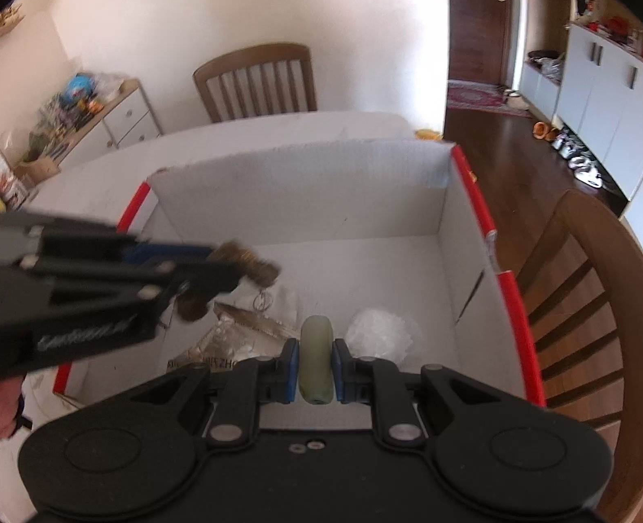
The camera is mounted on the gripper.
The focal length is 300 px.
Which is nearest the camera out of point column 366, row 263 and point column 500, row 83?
point column 366, row 263
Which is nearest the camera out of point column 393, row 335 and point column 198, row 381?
point column 198, row 381
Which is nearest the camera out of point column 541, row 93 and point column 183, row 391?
point column 183, row 391
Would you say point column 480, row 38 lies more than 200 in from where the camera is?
nope
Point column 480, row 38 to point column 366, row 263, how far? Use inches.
116.5 in
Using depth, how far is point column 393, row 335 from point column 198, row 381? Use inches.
6.2 in
